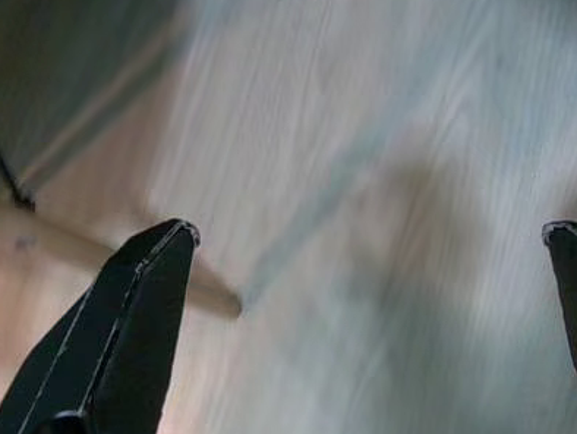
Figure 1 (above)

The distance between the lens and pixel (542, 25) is 436 millimetres.
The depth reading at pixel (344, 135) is 514 millimetres.
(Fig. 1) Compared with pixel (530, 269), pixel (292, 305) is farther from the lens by 98 millimetres.
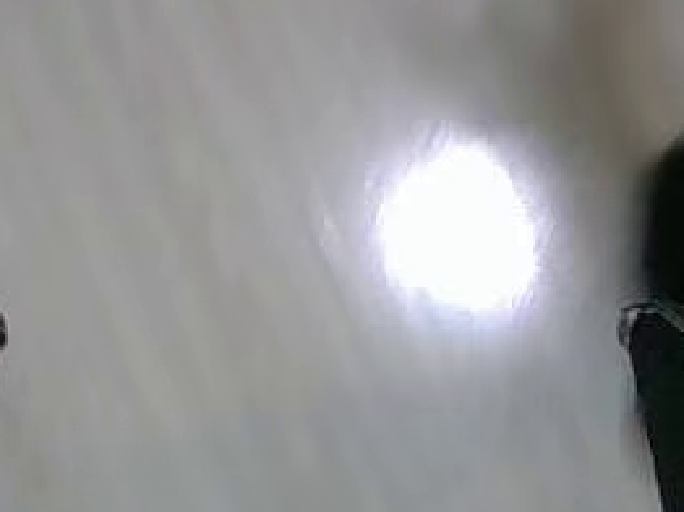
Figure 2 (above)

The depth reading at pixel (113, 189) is 707 millimetres.
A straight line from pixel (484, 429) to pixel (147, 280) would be 239 millimetres long.
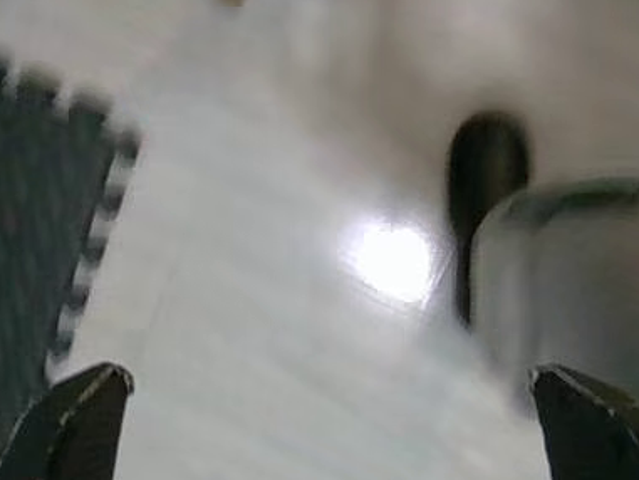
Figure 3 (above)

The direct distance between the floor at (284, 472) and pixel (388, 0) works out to 439 millimetres.
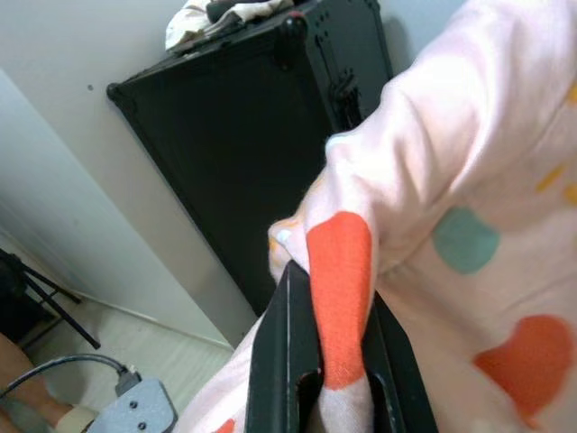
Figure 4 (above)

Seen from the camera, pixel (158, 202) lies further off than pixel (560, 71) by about 749 millimetres.
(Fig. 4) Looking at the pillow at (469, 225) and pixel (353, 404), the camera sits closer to pixel (353, 404).
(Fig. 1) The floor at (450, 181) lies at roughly 466 millimetres from the camera.
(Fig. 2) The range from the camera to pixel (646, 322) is 117 millimetres.
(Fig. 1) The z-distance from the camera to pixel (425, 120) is 479 millimetres.
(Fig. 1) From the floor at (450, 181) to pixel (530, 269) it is 90 millimetres.
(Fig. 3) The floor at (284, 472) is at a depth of 651 millimetres.
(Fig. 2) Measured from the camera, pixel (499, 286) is 666 millimetres away.
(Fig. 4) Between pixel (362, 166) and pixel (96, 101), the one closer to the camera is pixel (362, 166).
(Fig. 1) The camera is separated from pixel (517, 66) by 443 millimetres.
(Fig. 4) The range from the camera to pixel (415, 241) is 114 millimetres.
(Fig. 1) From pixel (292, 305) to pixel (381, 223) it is 108 millimetres.
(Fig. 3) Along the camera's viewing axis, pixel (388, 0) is 595 millimetres out.
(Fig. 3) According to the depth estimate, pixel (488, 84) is 596 millimetres from the camera.
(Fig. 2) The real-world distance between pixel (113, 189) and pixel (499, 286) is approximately 261 millimetres.
